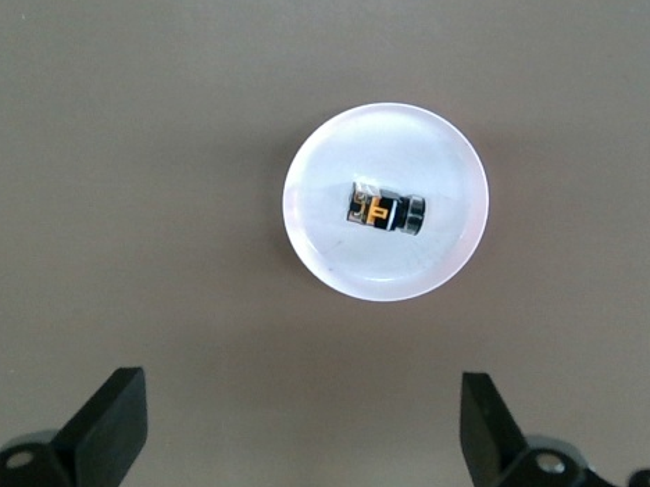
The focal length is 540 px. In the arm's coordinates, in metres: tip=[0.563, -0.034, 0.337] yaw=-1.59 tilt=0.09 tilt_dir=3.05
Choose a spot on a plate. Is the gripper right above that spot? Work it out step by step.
Plate: at (381, 268)
Going straight down, the gripper lands at: (330, 179)
Error right in the image ≈ 0.047 m
Error up in the image ≈ -0.088 m
Image right, in the arm's axes = (cos(yaw), sin(yaw)) = (cos(-1.59), sin(-1.59)) = (-0.019, -1.000)
Image up, in the arm's axes = (-sin(yaw), cos(yaw)) = (1.000, -0.019)
Move = error right × image right + error up × image up = 0.047 × (-0.019, -1.000) + (-0.088) × (1.000, -0.019) = (-0.089, -0.045) m
Goal = tip + move = (0.563, -0.034) + (-0.089, -0.045) = (0.474, -0.079) m
Distance to move = √((-0.089)² + (-0.045)²) = 0.100 m
Lined up (within 0.02 m)? 0.100 ≥ 0.02, so no
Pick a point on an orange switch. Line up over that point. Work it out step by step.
Orange switch: at (388, 212)
Going straight down, the gripper lands at: (330, 179)
Error right in the image ≈ 0.050 m
Error up in the image ≈ -0.024 m
Image right, in the arm's axes = (cos(yaw), sin(yaw)) = (cos(-1.59), sin(-1.59)) = (-0.019, -1.000)
Image up, in the arm's axes = (-sin(yaw), cos(yaw)) = (1.000, -0.019)
Move = error right × image right + error up × image up = 0.050 × (-0.019, -1.000) + (-0.024) × (1.000, -0.019) = (-0.025, -0.050) m
Goal = tip + move = (0.563, -0.034) + (-0.025, -0.050) = (0.538, -0.084) m
Distance to move = √((-0.025)² + (-0.050)²) = 0.056 m
Lined up already (within 0.02 m)? 0.056 ≥ 0.02, so no
